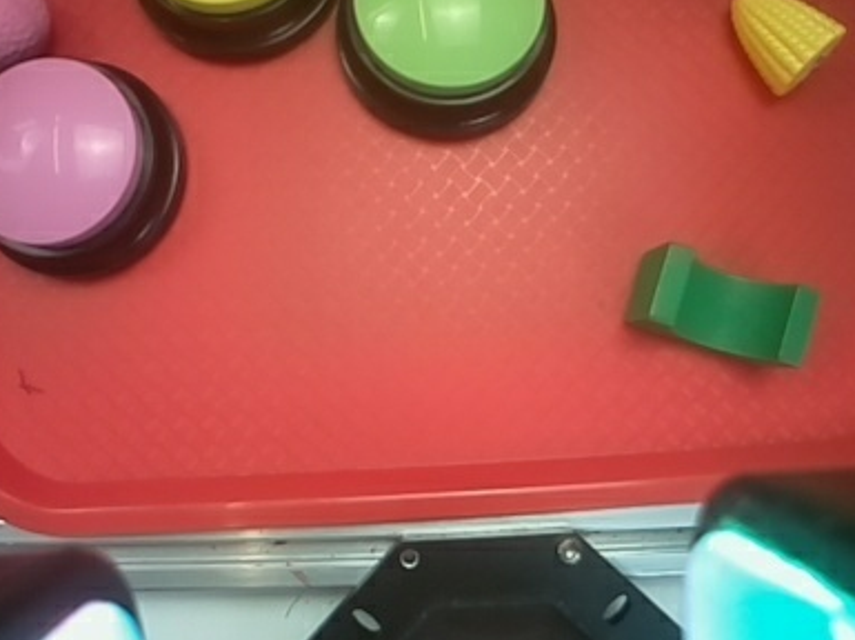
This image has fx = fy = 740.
<question>I'd like the real length of the green block at <720, 303>, please.</question>
<answer>7 centimetres</answer>
<question>Could you tell me whether the green block at <720, 303> would fit into a gap 5 centimetres wide? Reply YES or NO.</question>
<answer>YES</answer>
<question>Please compute the straight-line distance between the green block at <720, 303> and the pink button at <61, 161>.</question>
<answer>25 centimetres</answer>
